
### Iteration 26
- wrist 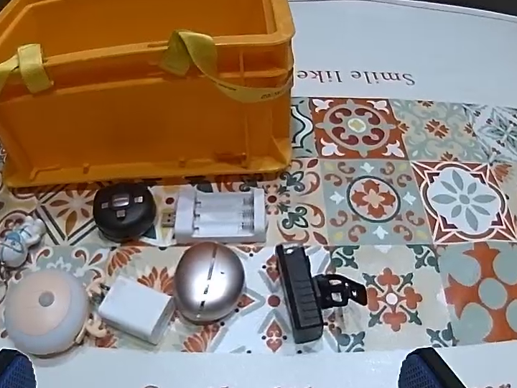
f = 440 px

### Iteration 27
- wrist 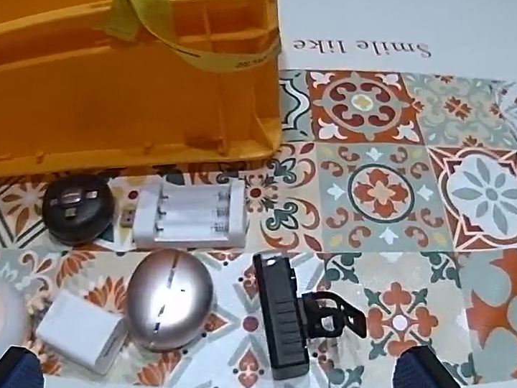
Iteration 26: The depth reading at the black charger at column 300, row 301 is 30 centimetres.
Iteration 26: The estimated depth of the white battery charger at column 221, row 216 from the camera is 38 centimetres.
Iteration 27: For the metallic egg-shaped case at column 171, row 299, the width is 5 centimetres.
